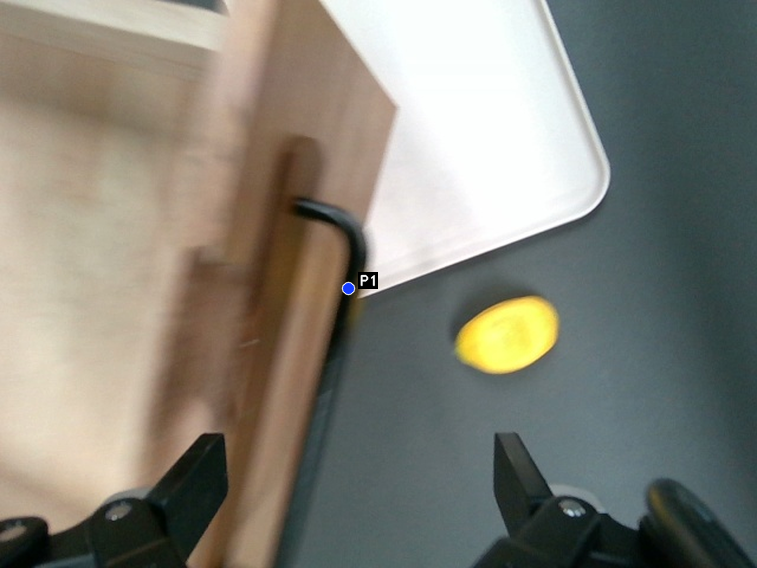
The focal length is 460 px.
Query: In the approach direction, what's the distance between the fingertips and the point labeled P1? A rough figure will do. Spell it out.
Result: Two centimetres
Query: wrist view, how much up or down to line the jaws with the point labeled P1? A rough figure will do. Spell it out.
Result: Up by five centimetres
